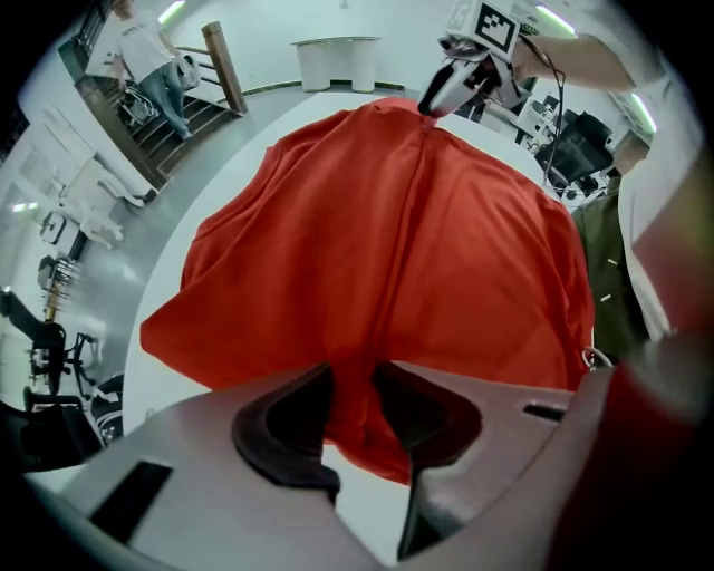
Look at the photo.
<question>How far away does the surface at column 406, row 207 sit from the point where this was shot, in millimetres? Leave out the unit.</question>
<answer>137</answer>
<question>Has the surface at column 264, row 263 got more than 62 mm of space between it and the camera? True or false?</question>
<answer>true</answer>
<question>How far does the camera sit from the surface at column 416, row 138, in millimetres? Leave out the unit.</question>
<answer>166</answer>
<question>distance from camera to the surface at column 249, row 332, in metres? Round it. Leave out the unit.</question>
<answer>0.10</answer>
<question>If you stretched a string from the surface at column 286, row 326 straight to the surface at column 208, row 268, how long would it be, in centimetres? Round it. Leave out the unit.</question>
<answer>9</answer>
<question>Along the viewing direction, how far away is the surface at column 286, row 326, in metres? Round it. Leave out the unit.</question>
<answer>0.10</answer>
